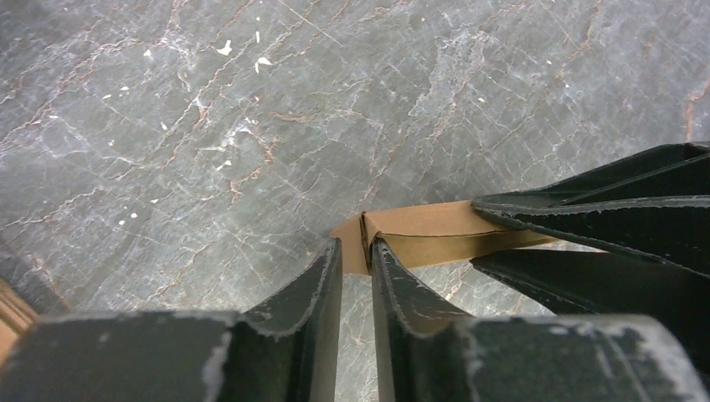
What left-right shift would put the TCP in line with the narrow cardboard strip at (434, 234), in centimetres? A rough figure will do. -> Right 3cm
